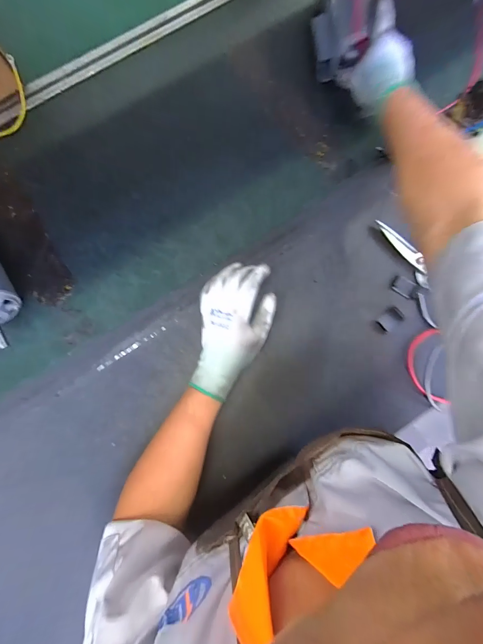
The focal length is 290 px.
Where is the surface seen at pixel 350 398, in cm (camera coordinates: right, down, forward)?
(15.0, 10.6, 39.5)

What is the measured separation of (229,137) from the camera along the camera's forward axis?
462 mm

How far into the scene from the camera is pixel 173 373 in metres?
0.410

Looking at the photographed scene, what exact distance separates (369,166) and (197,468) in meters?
0.505

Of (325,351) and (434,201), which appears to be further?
(325,351)

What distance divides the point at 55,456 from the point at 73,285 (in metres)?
0.247

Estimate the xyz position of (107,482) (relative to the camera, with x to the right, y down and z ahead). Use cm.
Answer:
(-18.4, 22.0, 39.1)

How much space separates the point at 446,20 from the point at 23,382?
94.0cm

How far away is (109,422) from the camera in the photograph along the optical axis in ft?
1.327

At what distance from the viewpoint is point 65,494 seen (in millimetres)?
389

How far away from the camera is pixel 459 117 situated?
0.426m

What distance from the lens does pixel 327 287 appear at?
17.05 inches

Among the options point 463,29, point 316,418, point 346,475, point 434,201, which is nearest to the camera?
point 346,475

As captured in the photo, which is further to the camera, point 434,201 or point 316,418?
point 316,418

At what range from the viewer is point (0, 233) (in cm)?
45.2

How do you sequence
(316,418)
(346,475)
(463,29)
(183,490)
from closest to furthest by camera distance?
(346,475) < (183,490) < (316,418) < (463,29)

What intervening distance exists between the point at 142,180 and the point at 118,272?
155 mm

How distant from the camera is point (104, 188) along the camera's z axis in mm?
462

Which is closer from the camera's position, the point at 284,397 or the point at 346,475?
the point at 346,475

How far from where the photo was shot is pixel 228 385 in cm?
36.4

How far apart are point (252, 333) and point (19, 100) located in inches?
22.47

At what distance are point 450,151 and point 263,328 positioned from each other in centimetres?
26.2

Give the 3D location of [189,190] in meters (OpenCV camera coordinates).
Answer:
(-0.082, -0.206, 0.448)
